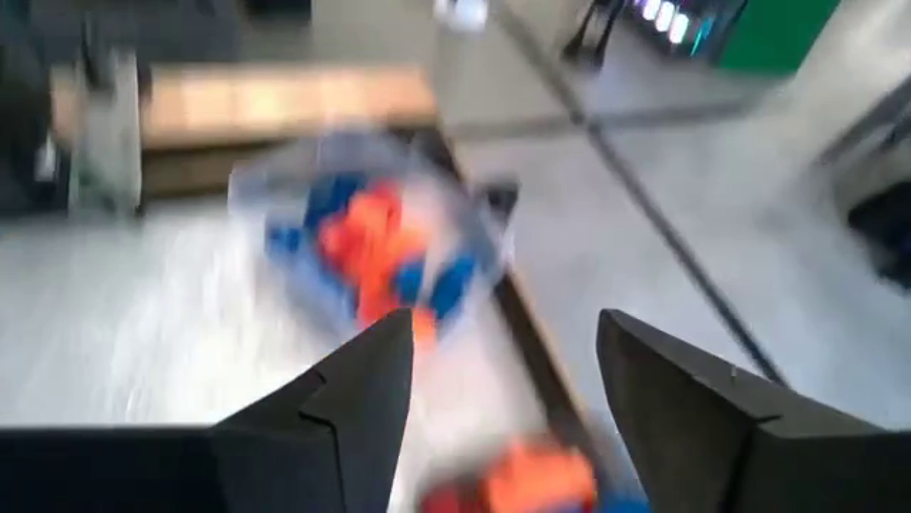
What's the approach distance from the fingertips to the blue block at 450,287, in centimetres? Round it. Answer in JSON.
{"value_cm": 25}
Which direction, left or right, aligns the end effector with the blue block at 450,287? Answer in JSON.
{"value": "left"}
